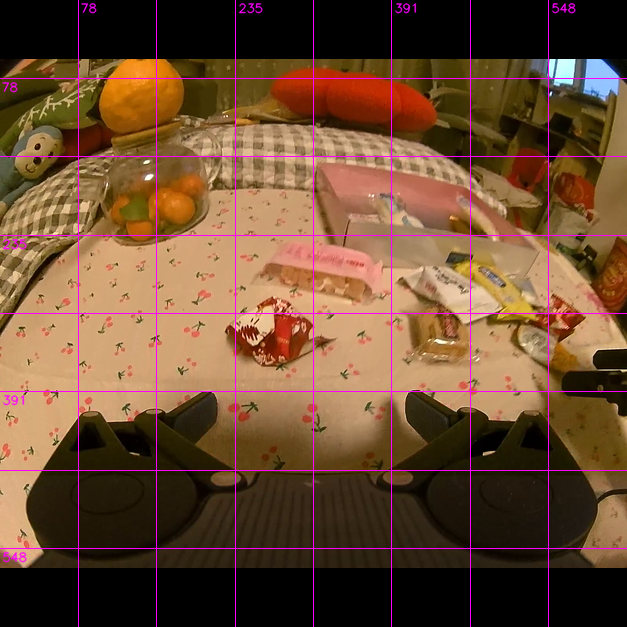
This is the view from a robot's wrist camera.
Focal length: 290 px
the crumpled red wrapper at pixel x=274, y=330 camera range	174 mm
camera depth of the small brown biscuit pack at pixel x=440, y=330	192 mm
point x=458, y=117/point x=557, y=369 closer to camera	point x=557, y=369
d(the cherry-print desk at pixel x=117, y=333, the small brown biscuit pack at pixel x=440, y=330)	243 mm
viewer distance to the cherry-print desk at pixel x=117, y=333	192 mm
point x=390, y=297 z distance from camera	244 mm
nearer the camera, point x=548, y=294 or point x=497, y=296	point x=497, y=296
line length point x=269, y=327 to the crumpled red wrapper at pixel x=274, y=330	5 mm
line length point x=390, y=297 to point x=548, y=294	245 mm
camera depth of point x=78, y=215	259 mm
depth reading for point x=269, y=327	170 mm
